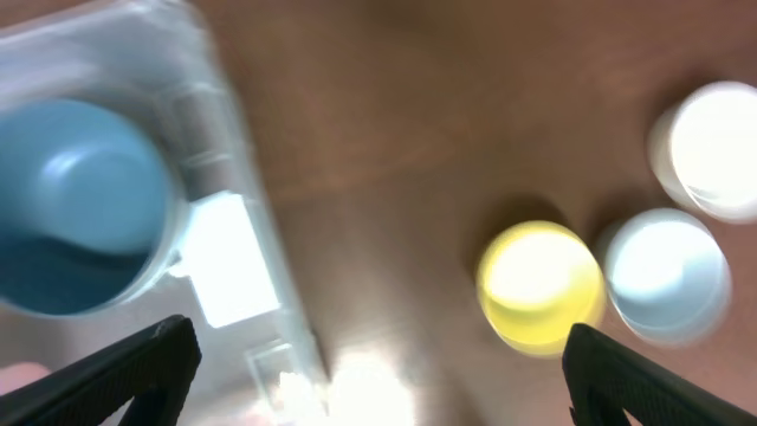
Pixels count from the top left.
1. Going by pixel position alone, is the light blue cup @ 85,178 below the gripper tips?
No.
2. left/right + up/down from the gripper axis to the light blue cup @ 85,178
10.7 inches left, 1.9 inches down.
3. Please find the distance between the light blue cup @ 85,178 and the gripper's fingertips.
15.0 inches.
